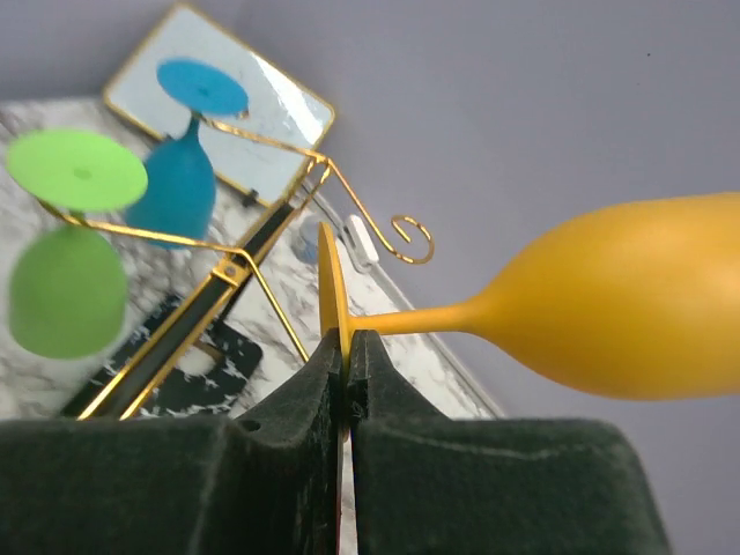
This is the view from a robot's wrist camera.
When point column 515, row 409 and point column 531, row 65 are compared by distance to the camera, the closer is point column 531, row 65.
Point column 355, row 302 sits 745 mm from the camera.
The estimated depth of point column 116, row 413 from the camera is 220 mm.
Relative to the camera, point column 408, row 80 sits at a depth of 677 mm.
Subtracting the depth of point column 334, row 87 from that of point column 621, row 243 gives -606 mm.
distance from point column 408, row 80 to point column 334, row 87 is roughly 143 mm
